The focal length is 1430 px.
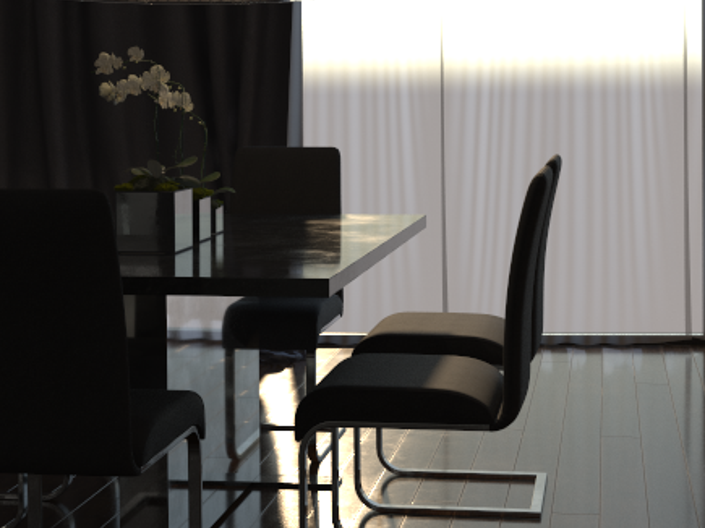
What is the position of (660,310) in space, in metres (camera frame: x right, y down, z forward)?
(1.39, 0.21, 6.43)

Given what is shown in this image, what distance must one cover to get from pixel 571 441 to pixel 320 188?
1.18 m

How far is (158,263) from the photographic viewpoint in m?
3.28

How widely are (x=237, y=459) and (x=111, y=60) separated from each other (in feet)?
4.03

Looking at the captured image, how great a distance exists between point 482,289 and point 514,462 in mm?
2084

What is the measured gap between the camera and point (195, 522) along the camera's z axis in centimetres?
331

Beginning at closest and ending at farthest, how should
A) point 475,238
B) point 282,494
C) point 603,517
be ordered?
1. point 603,517
2. point 282,494
3. point 475,238

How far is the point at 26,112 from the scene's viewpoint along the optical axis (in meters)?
6.39

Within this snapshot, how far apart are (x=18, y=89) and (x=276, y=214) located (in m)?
2.25

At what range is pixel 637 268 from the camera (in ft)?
21.1

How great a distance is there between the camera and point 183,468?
11.8 feet

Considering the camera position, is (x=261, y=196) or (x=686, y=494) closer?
(x=686, y=494)

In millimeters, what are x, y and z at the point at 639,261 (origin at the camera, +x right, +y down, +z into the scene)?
(1297, -12, 6429)

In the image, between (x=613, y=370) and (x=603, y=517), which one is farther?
(x=613, y=370)

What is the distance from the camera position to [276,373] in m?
5.96

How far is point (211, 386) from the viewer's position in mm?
3809

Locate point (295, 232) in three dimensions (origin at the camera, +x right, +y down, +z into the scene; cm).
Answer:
(-16, -9, 398)

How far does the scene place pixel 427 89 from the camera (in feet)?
21.0

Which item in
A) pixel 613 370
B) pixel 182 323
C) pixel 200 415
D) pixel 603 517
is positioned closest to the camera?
pixel 200 415

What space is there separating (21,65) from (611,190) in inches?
106

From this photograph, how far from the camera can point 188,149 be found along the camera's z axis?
6360 millimetres

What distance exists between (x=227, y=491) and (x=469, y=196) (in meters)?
2.74

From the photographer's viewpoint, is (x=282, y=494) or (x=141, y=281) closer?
(x=141, y=281)
